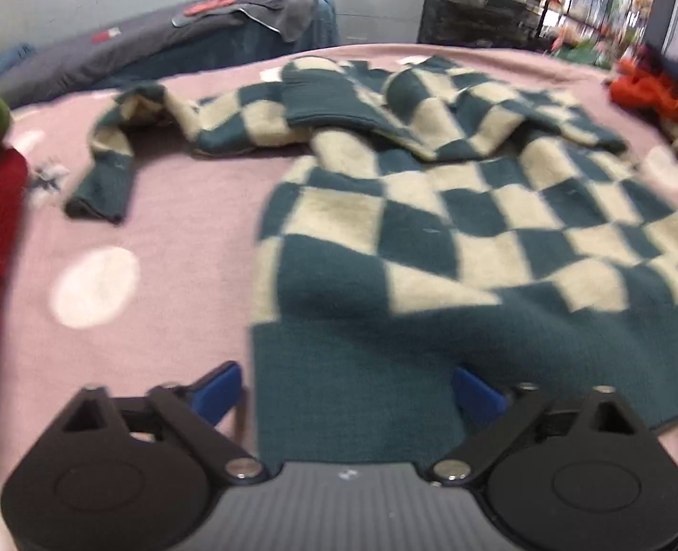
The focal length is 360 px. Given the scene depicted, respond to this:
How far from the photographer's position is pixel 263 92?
31.2 centimetres

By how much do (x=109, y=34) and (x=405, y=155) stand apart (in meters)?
1.315

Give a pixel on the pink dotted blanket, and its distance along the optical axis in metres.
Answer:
(162, 241), 0.230 metres

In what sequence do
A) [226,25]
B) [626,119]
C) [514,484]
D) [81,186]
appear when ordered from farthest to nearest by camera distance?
[226,25] > [626,119] > [81,186] > [514,484]

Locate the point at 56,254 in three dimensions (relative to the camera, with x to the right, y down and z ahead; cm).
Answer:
(-22.6, -1.8, 21.6)

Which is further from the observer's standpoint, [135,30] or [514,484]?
[135,30]

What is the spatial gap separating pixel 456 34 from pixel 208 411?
3.919 feet

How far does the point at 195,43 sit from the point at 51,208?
0.707 m

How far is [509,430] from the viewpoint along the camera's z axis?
0.070 meters

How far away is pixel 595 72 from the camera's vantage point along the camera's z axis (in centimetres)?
41.0

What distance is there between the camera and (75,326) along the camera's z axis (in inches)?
7.04

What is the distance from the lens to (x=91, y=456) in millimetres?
53

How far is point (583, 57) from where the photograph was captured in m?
1.592

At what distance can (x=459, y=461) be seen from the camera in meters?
0.062

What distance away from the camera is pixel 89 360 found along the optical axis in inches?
6.53

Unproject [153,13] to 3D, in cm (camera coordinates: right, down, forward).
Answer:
(-74.5, -104.6, 97.7)

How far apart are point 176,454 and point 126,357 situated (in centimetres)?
14.1

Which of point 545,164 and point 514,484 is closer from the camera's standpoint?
point 514,484
